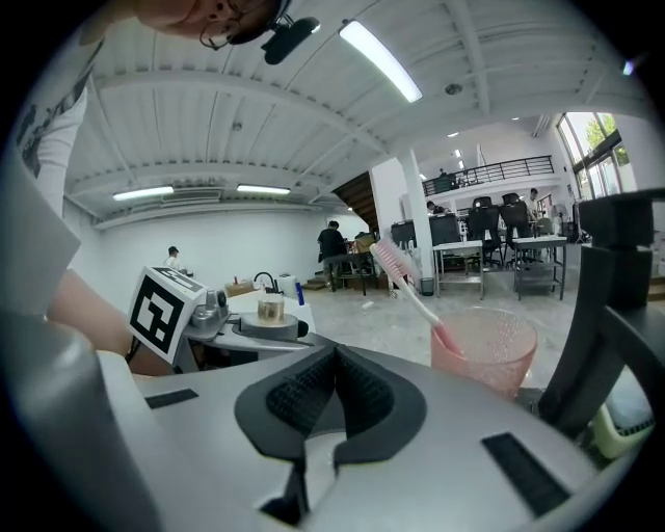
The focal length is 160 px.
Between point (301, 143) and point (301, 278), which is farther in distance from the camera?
point (301, 278)

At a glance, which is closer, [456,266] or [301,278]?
[456,266]

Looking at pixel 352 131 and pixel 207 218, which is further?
pixel 207 218

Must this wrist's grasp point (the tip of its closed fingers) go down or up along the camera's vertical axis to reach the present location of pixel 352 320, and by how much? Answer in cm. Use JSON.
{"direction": "down", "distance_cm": 76.8}

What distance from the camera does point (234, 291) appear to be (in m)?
3.304

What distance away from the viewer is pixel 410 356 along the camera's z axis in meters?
1.303

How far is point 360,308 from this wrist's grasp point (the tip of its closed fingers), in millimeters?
2764

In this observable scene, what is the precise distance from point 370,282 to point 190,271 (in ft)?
15.632

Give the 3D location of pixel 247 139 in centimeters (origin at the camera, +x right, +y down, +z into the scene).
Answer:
(-144.7, -212.2, 199.7)

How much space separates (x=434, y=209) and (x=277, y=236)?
4.657 metres

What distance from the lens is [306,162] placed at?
3.116 m

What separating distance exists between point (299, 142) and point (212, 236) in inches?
132.87

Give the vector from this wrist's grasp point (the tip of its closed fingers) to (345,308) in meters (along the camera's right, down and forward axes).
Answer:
(0.206, 0.711, 2.762)

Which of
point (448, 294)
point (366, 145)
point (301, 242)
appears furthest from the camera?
point (301, 242)

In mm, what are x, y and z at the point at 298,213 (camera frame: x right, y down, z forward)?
(-1266, -1886, 5297)

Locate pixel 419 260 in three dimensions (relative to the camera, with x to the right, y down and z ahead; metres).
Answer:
(1.526, -0.123, 2.644)

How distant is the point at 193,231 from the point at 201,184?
1374 mm

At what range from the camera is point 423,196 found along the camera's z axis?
2.550m

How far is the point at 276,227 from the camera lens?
15.991 ft

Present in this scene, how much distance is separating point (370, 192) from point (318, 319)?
354.2cm

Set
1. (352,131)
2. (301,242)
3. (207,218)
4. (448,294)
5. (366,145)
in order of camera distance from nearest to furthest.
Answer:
1. (352,131)
2. (448,294)
3. (366,145)
4. (207,218)
5. (301,242)

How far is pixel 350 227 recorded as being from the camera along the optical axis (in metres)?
5.736

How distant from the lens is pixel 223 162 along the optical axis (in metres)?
2.358

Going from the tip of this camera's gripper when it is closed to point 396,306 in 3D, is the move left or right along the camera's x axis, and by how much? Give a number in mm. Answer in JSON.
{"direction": "right", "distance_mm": 1033}

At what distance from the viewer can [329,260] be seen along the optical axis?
13.007 feet

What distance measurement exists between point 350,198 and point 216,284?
15.224 feet

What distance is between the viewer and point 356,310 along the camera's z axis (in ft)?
8.747
